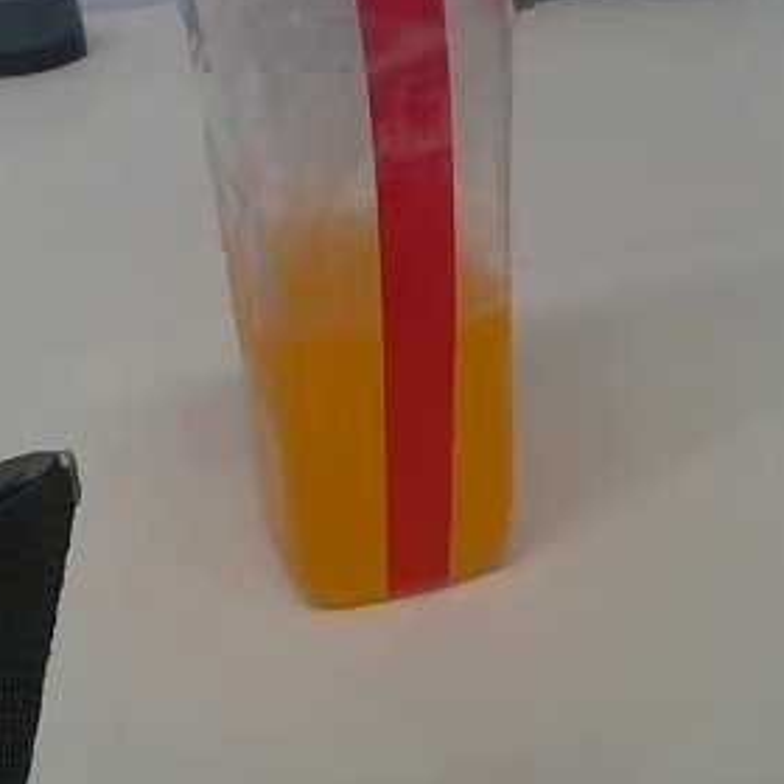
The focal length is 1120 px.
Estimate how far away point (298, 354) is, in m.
0.18
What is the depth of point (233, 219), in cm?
17.7
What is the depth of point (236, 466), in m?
0.24
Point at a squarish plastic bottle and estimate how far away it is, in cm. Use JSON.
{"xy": [357, 163], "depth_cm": 16.7}
